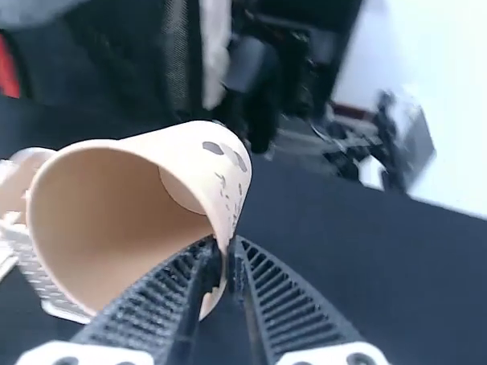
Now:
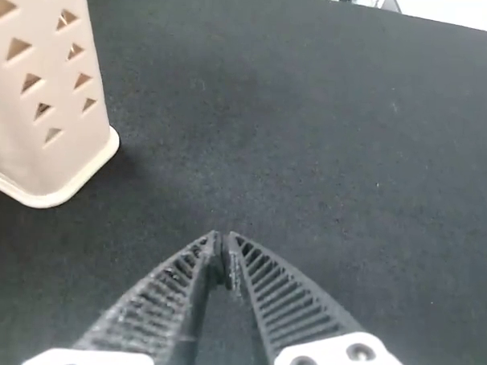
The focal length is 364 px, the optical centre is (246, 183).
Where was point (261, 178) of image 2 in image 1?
hidden
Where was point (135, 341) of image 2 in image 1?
on the gripper
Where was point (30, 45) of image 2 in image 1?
hidden
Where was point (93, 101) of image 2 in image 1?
hidden
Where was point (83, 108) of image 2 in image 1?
hidden
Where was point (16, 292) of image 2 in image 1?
out of view
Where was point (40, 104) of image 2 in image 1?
hidden
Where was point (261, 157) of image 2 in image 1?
hidden
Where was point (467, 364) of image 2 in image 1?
out of view
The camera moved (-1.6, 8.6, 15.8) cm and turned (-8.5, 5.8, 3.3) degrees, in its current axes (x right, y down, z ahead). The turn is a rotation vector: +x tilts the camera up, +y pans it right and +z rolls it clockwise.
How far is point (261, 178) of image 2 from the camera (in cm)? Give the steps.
Same point in image 1: hidden, so can't triangulate
Estimated depth ≈ 23.2 cm
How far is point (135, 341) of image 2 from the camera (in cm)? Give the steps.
Same point in image 1: it moves with the camera, so can't triangulate
Estimated depth ≈ 8.7 cm
